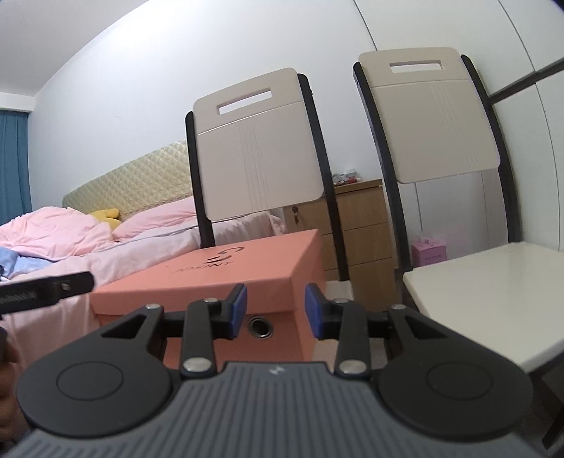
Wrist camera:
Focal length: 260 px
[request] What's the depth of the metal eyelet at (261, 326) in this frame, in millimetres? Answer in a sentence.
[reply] Looking through the camera, the metal eyelet at (261, 326) is about 241 mm away.
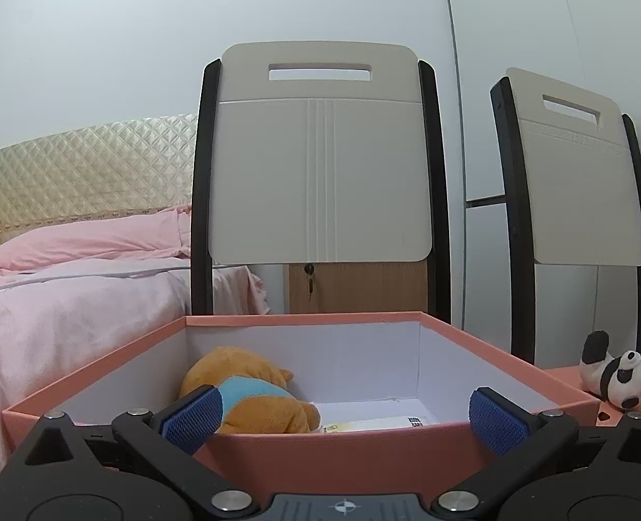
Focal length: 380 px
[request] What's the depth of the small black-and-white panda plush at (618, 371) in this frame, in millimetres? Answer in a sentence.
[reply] Looking through the camera, the small black-and-white panda plush at (618, 371) is about 287 mm away.
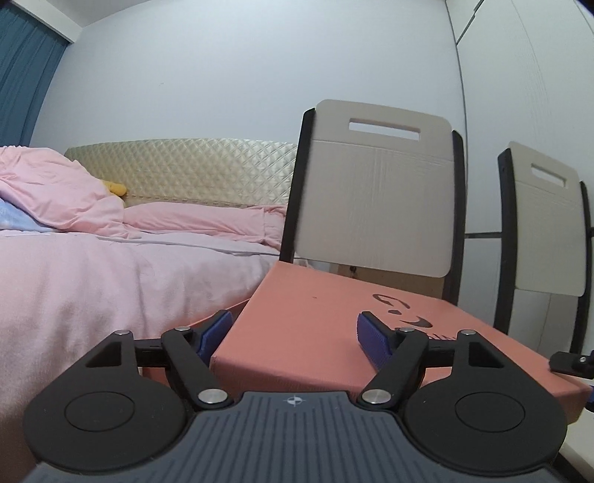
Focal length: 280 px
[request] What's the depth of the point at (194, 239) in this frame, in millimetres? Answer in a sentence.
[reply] Looking through the camera, the point at (194, 239) is about 499 mm away.
